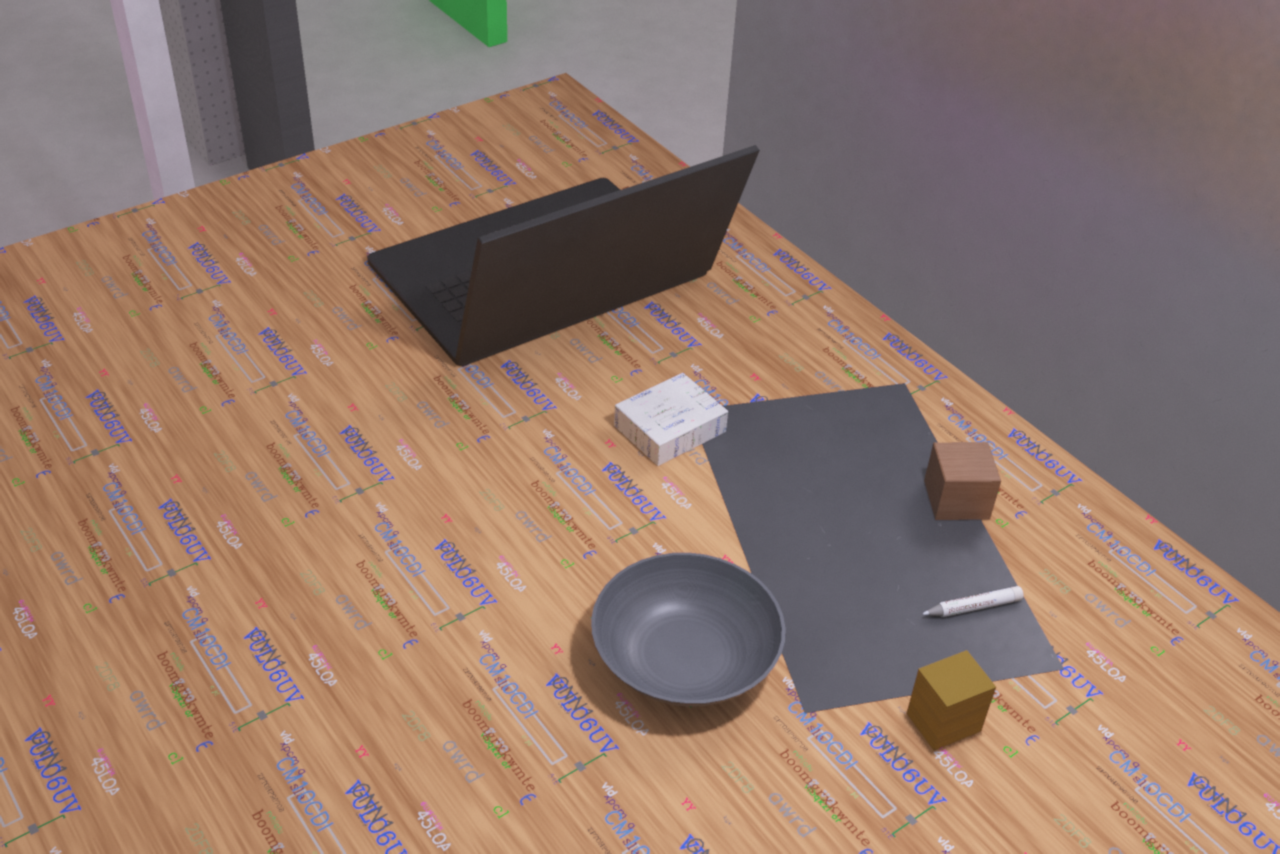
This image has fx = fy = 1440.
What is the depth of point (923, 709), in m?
1.170
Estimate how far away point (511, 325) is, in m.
1.488
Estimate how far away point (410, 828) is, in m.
1.100
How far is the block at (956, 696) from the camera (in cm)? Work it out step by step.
Actual size ~ 7.7 cm
Edge pixels: (908, 716), (992, 682)
Size in the image = sqrt((992 - 908)**2 + (716 - 682)**2) = 91 px
Depth = focal length * actual size / size in the image = 1440 * 7.7 / 91 = 121.8 cm
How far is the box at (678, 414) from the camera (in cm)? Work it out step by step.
Actual size ~ 9.4 cm
Edge pixels: (629, 439), (711, 398)
Size in the image = sqrt((711 - 629)**2 + (439 - 398)**2) = 92 px
Depth = focal length * actual size / size in the image = 1440 * 9.4 / 92 = 147.1 cm
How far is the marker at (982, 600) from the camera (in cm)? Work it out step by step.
Actual size ~ 9.4 cm
Edge pixels: (923, 613), (1022, 592)
Size in the image = sqrt((1022 - 923)**2 + (613 - 592)**2) = 101 px
Depth = focal length * actual size / size in the image = 1440 * 9.4 / 101 = 134.0 cm
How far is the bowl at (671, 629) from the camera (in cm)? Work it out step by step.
Actual size ~ 16.3 cm
Edge pixels: (592, 634), (784, 623)
Size in the image = sqrt((784 - 592)**2 + (634 - 623)**2) = 192 px
Depth = focal length * actual size / size in the image = 1440 * 16.3 / 192 = 122.2 cm
